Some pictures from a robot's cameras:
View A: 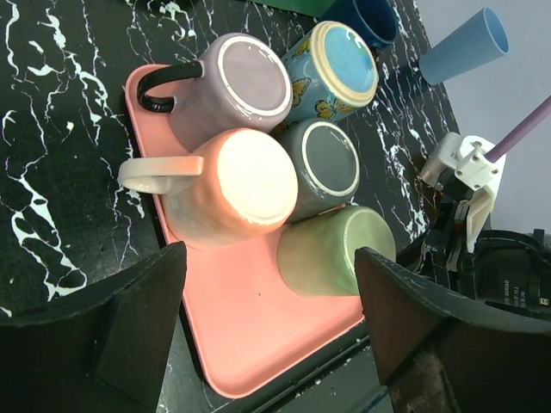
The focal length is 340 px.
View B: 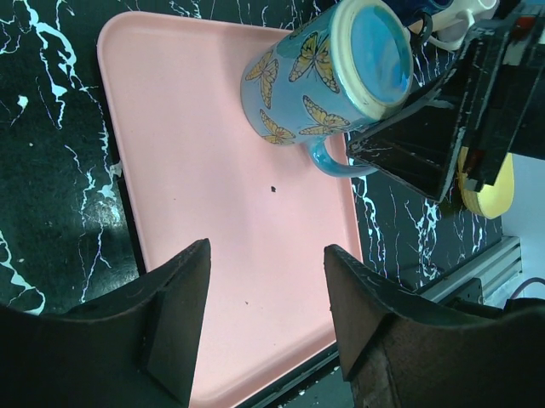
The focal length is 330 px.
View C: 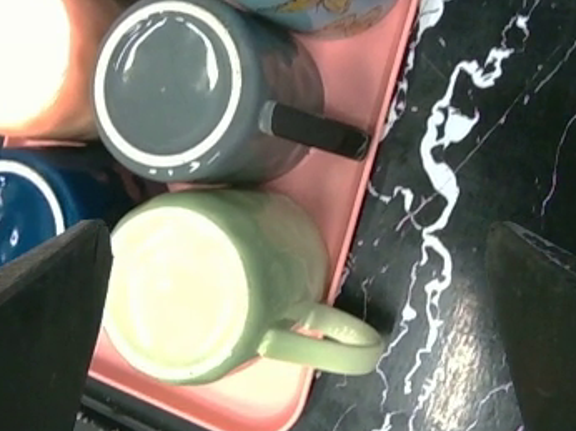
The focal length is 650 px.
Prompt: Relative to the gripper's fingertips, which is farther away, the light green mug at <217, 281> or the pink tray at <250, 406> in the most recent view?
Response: the pink tray

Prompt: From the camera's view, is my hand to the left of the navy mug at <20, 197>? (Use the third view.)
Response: no

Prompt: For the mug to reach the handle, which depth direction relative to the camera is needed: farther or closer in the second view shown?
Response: farther

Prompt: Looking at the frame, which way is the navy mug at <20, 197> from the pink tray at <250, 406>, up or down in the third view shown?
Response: up

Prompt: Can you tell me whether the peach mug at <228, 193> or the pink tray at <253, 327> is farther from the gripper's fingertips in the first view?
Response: the pink tray

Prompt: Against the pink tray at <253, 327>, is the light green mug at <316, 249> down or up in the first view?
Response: up

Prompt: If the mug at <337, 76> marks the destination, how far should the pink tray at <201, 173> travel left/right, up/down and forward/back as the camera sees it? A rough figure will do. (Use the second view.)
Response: 0.10 metres to the right, 0.05 metres up, 0.06 metres back

